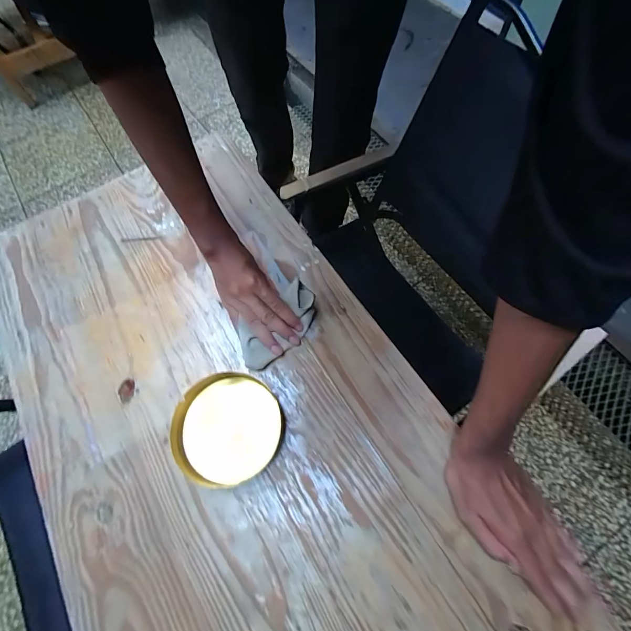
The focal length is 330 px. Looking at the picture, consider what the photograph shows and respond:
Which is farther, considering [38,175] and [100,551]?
[38,175]

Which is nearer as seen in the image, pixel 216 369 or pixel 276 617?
pixel 276 617

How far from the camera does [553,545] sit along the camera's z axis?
0.354 m

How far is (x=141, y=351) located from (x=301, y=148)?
1168 millimetres

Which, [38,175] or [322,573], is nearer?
[322,573]

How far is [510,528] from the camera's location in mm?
341

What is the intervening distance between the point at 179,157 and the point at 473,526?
0.563 metres

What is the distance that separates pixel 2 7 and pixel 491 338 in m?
2.794

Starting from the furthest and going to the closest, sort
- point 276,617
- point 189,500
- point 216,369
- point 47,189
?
1. point 47,189
2. point 216,369
3. point 189,500
4. point 276,617

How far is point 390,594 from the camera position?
36.2 centimetres

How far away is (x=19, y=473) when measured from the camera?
0.598m

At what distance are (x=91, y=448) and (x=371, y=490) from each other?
374mm

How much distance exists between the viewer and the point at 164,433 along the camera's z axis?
44.4 cm

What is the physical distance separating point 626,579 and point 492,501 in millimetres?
795

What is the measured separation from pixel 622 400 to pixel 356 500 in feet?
3.155

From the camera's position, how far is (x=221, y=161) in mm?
636

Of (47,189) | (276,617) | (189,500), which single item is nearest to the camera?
(276,617)

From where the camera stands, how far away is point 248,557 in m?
0.382

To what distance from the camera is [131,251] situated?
562 mm

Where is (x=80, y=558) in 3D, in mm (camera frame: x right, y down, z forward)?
(-280, 290, 389)

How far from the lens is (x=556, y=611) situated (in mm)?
337

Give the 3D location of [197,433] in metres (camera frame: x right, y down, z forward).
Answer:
(-0.158, 0.158, 0.437)

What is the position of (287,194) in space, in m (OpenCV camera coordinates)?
(-0.053, -0.227, 0.612)
